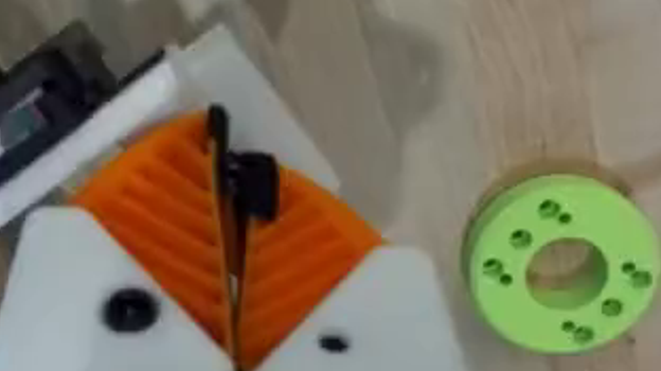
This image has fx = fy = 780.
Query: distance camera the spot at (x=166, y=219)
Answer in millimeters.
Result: roughly 166 mm
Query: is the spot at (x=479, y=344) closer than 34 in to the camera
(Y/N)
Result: Y
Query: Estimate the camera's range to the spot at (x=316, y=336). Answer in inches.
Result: roughly 5.9 in
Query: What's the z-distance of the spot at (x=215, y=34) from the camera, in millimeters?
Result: roughly 193 mm
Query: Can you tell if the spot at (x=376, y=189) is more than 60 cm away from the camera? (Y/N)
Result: N
